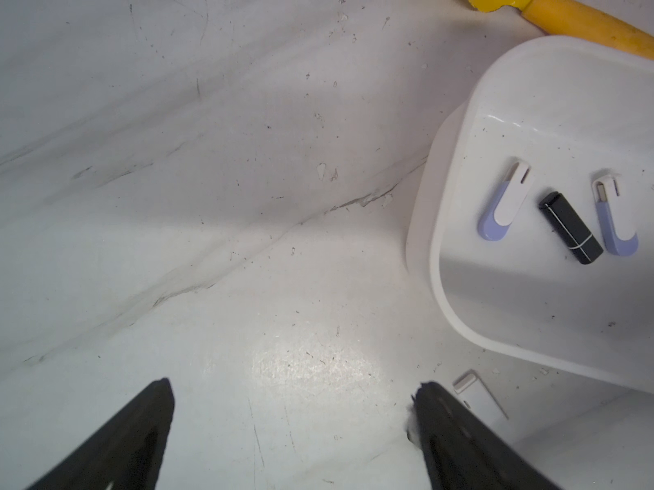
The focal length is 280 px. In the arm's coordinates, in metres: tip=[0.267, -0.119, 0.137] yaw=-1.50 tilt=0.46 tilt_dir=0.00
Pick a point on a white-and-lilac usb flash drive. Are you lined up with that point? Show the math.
White-and-lilac usb flash drive: at (496, 220)
Going straight down, the gripper lands at: (294, 309)
Error right in the image ≈ 0.151 m
Error up in the image ≈ 0.063 m
Image right, in the arm's axes = (cos(yaw), sin(yaw)) = (cos(-1.50), sin(-1.50)) = (0.071, -0.997)
Image up, in the arm's axes = (-sin(yaw), cos(yaw)) = (0.997, 0.071)
Move = error right × image right + error up × image up = 0.151 × (0.071, -0.997) + 0.063 × (0.997, 0.071) = (0.074, -0.146) m
New position = tip + move = (0.267, -0.119) + (0.074, -0.146) = (0.341, -0.265) m
Length of the move = √(0.074² + (-0.146)²) = 0.164 m
Lined up (within 0.02 m)? 0.164 ≥ 0.02, so no
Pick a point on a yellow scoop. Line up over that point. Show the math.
Yellow scoop: at (567, 17)
Going straight down, the gripper lands at: (294, 309)
Error right in the image ≈ 0.195 m
Error up in the image ≈ 0.197 m
Image right, in the arm's axes = (cos(yaw), sin(yaw)) = (cos(-1.50), sin(-1.50)) = (0.071, -0.997)
Image up, in the arm's axes = (-sin(yaw), cos(yaw)) = (0.997, 0.071)
Move = error right × image right + error up × image up = 0.195 × (0.071, -0.997) + 0.197 × (0.997, 0.071) = (0.210, -0.180) m
New position = tip + move = (0.267, -0.119) + (0.210, -0.180) = (0.477, -0.299) m
Length of the move = √(0.210² + (-0.180)²) = 0.277 m
Lined up before the move (within 0.02 m)? 0.277 ≥ 0.02, so no
